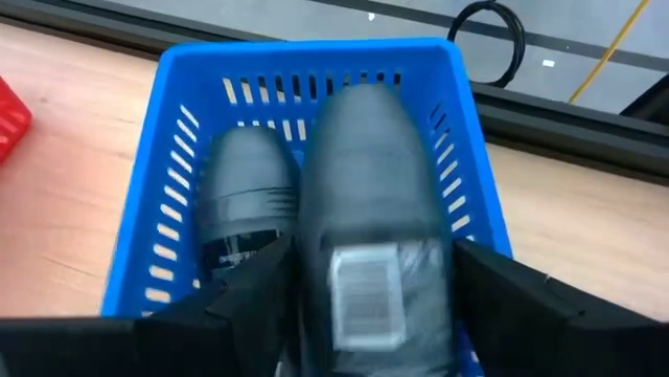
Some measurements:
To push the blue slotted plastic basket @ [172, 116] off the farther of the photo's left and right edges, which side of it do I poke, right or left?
left
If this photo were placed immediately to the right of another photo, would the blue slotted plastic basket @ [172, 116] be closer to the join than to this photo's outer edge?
yes
